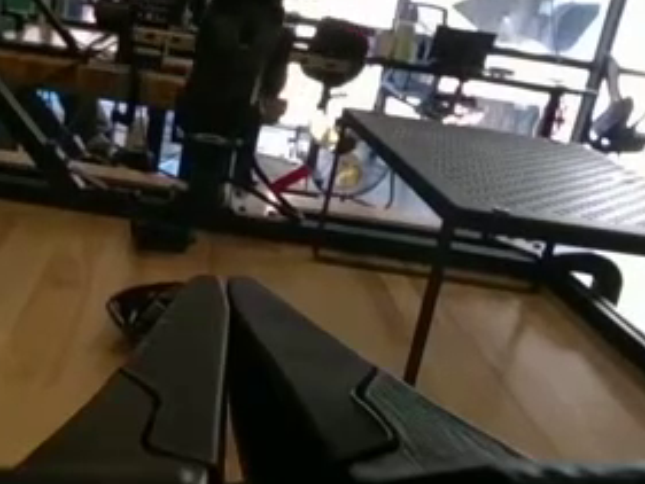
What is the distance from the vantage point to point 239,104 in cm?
55.3

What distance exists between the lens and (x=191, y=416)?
2.58 inches

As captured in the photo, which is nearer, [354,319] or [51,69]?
[354,319]

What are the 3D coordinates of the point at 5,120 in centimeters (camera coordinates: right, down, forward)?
(-30.9, -11.9, 68.4)

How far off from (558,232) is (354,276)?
322mm

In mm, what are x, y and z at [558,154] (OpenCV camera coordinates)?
(190, -74, 661)

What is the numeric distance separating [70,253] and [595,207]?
16.17 inches

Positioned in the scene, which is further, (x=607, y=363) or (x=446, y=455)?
(x=607, y=363)

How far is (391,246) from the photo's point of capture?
80.2 cm

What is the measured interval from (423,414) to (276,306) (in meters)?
0.030

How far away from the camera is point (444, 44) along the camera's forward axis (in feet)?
9.941

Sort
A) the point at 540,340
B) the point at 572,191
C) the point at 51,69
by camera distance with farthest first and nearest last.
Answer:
the point at 51,69 > the point at 540,340 > the point at 572,191

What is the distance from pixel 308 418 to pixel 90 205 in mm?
708

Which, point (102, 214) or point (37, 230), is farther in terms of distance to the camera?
point (102, 214)

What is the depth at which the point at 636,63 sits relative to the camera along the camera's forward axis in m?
4.036

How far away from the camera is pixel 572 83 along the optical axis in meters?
3.965

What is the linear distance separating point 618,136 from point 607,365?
3.599 meters

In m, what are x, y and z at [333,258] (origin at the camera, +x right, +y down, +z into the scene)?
(0.008, 0.015, 0.770)

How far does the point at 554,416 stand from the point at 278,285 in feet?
0.783

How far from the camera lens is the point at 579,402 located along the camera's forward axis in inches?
23.07

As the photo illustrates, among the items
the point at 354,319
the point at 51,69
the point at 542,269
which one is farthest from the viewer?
the point at 51,69

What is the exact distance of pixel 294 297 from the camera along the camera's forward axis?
2.133 feet

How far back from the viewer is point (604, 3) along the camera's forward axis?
3.942 m
